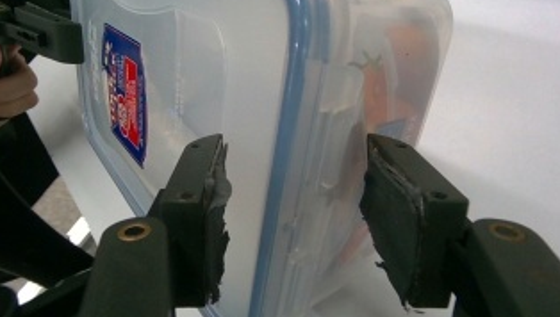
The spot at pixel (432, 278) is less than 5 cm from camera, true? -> no
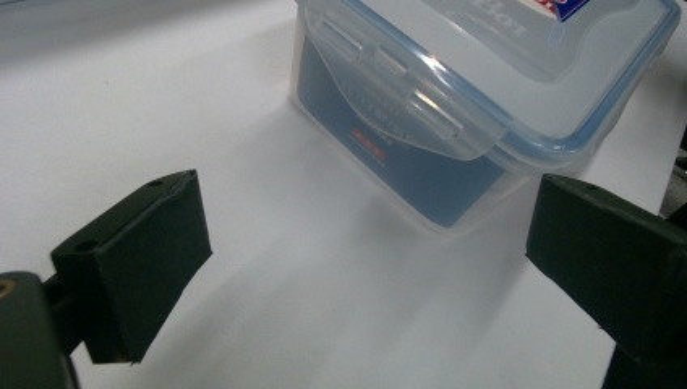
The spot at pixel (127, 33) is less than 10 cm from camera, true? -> no
